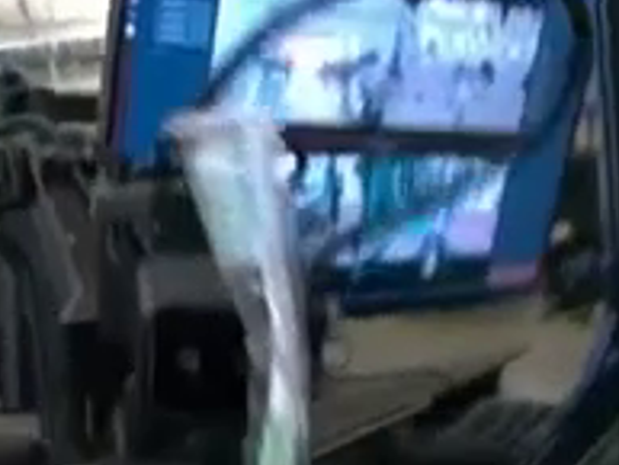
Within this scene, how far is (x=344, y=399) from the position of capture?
1.102m

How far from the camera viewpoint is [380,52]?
1.124m

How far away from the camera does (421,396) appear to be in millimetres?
1135

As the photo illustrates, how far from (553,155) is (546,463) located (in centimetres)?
76.0

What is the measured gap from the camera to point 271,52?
101.8 cm

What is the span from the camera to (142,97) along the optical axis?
923 mm

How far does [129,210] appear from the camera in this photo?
1.258ft

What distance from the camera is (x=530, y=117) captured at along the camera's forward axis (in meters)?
1.324

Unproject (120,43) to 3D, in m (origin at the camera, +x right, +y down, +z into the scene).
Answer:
(-0.164, -0.163, 0.898)

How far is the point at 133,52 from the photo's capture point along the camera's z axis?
0.904 meters

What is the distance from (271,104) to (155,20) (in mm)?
164

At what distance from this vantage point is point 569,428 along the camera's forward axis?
674mm

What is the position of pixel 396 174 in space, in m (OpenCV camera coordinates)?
(0.087, -0.061, 1.189)

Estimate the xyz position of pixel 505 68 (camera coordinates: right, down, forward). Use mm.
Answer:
(211, -182, 1269)

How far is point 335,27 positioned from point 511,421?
1.486ft

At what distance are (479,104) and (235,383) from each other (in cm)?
97.1
